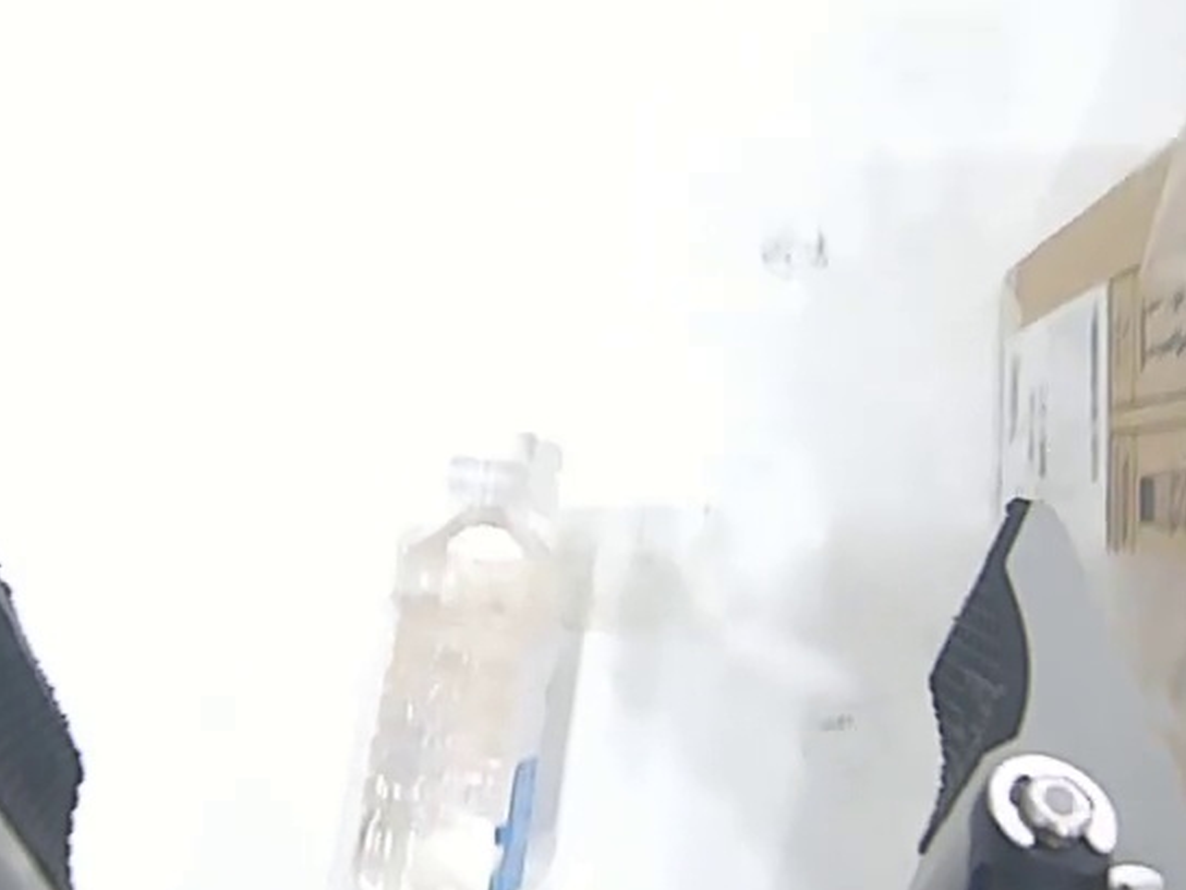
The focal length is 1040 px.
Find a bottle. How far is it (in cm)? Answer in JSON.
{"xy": [441, 856], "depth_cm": 39.1}
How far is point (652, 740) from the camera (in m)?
0.377
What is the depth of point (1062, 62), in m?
0.355
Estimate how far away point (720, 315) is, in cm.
37.6
